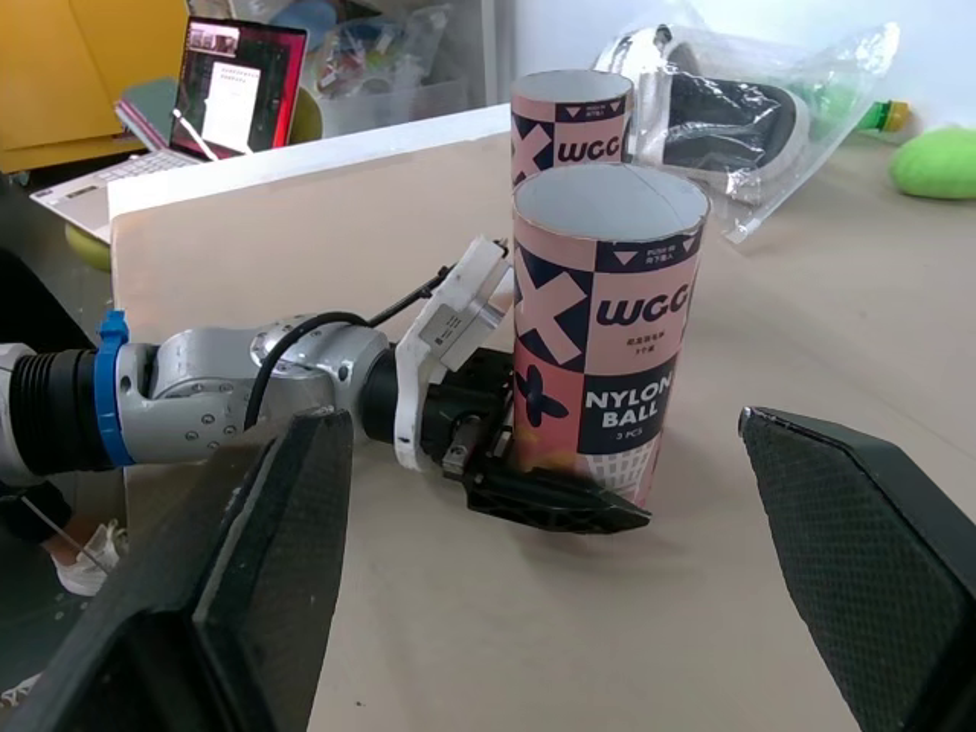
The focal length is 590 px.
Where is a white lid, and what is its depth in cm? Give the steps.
Position in the image: (604, 202)
Endpoints: (516, 202), (708, 202)
Apparent span = 708 - 516 = 192 px
Actual span ≈ 6.6 cm
Distance = focal length * actual span / apparent span = 590 * 6.6 / 192 = 20.3 cm
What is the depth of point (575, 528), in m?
0.25
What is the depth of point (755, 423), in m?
0.10
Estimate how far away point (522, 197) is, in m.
0.21
